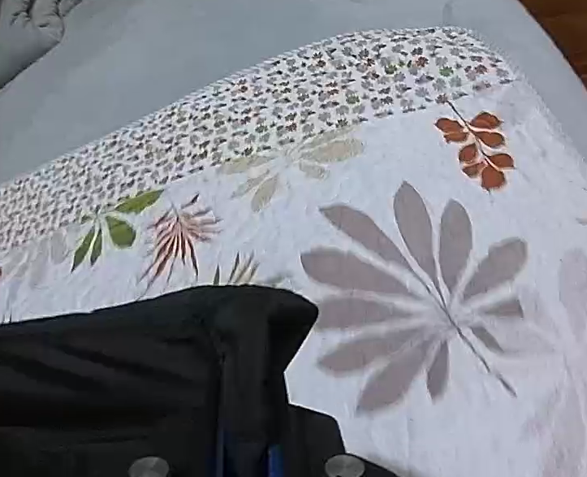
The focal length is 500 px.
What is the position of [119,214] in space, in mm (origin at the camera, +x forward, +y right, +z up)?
(531, -193, 27)

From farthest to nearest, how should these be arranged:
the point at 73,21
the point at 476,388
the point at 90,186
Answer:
the point at 73,21, the point at 90,186, the point at 476,388

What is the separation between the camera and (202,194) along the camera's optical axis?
1.604 feet

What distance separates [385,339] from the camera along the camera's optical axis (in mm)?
321

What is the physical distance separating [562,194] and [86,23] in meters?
1.11

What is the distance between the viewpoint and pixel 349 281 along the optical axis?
36.0 centimetres

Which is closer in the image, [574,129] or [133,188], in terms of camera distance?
[574,129]

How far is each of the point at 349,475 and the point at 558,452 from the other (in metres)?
0.23

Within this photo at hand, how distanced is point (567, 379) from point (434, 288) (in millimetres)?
113

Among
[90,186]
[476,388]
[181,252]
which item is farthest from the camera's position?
[90,186]

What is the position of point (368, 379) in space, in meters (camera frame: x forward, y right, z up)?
(0.306, 0.049, -0.089)

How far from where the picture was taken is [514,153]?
380 mm

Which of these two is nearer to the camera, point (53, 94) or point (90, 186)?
point (90, 186)

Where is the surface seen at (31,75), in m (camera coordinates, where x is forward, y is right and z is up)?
(1.000, -0.603, 0.383)

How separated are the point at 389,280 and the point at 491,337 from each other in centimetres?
8.7

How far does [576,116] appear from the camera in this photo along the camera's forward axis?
0.38 m

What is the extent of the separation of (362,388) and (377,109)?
0.918 ft

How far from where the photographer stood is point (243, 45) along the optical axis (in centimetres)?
67.0

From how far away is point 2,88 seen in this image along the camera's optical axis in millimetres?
1038

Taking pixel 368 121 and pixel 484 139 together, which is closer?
pixel 484 139

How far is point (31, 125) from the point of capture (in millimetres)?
825

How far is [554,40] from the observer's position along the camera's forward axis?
1.20 metres

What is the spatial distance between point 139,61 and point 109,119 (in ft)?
0.50
